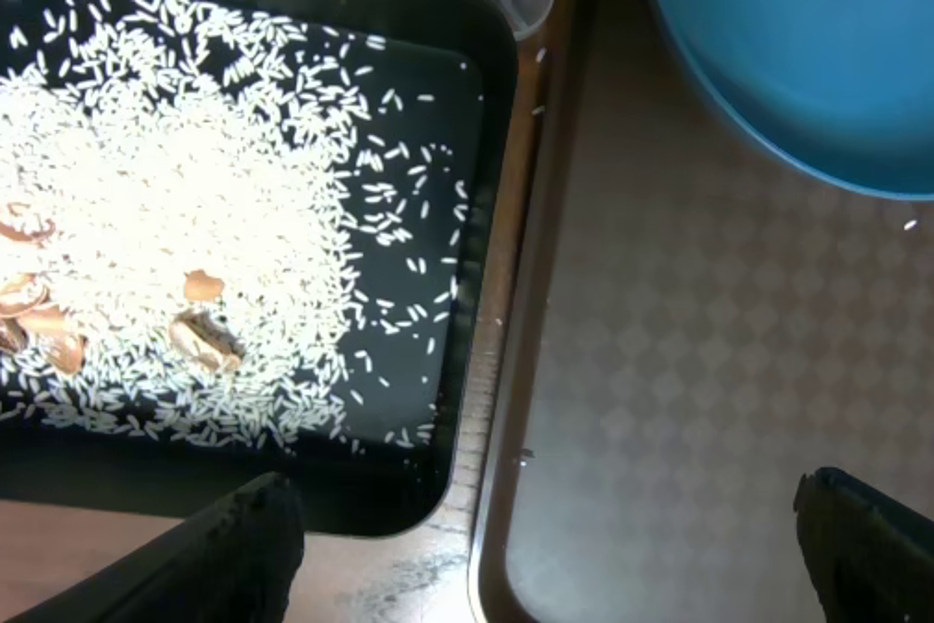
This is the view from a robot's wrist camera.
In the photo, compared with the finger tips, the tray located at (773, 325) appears higher.
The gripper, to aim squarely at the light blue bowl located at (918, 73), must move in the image up.
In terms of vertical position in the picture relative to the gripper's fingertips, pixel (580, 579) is further down.
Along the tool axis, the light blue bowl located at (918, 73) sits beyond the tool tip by 7.7 inches.
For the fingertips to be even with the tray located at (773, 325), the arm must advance 6.0 inches.
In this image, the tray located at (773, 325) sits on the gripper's right.
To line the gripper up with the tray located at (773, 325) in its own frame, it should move 3.8 inches to the right and 2.1 inches down.
